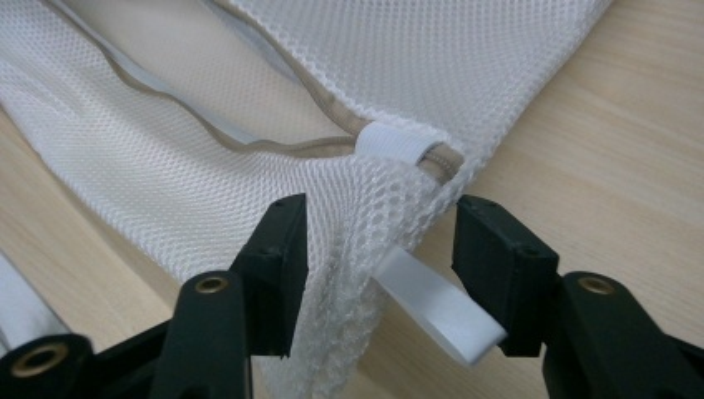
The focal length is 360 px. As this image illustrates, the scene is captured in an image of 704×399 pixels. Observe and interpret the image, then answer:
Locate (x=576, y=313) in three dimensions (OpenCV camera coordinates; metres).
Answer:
(0.038, 0.019, 0.060)

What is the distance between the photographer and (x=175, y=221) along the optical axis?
171mm

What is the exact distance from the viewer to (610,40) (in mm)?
196

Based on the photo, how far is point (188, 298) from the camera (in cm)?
6.3

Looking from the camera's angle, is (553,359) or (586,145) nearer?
(553,359)

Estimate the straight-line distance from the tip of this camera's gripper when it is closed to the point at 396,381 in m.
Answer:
0.068

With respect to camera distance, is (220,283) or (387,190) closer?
(220,283)

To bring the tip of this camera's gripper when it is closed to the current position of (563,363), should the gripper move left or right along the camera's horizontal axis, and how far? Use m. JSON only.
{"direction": "right", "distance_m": 0.030}

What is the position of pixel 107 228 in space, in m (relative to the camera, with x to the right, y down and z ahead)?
(-0.131, 0.015, 0.193)

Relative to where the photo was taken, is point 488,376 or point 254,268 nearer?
point 254,268

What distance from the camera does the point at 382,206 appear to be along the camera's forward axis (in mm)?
112

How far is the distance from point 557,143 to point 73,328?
249 mm

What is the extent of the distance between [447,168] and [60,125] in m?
0.227

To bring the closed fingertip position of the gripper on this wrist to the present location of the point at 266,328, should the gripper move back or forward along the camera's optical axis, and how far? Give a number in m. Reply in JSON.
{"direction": "back", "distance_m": 0.038}

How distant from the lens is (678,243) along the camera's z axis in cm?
14.6

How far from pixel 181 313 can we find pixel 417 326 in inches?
4.27

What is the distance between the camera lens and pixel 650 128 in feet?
0.557

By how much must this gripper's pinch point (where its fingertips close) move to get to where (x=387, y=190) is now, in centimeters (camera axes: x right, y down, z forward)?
(0.3, -1.1, 0.4)

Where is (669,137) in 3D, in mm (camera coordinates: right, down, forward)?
(149, -29, 167)

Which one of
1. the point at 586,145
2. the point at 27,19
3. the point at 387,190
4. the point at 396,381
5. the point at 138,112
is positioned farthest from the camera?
the point at 27,19

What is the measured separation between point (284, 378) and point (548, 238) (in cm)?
12.0

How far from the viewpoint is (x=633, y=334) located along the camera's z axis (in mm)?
55

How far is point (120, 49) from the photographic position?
24.7cm

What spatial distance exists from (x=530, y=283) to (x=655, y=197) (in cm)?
13.0

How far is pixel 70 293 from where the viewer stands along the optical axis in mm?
180

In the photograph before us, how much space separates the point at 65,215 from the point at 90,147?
0.041 metres

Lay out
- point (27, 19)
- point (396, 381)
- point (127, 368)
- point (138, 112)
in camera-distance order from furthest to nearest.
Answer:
point (27, 19) > point (138, 112) > point (396, 381) > point (127, 368)
